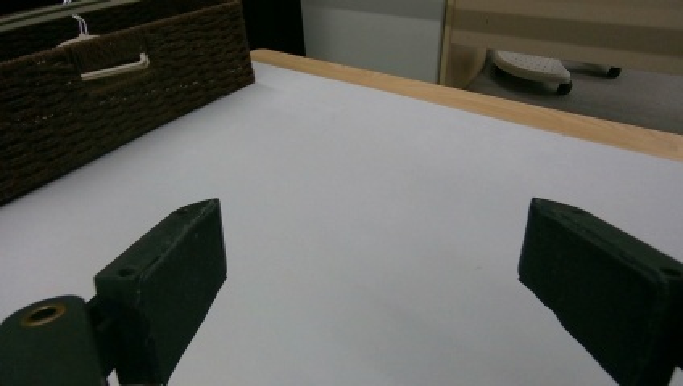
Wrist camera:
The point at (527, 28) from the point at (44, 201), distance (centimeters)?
145.1 cm

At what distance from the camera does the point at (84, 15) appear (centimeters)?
55.3 cm

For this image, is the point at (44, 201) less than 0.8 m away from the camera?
yep

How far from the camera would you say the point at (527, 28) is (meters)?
1.244 m

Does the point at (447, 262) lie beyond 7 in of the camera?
yep

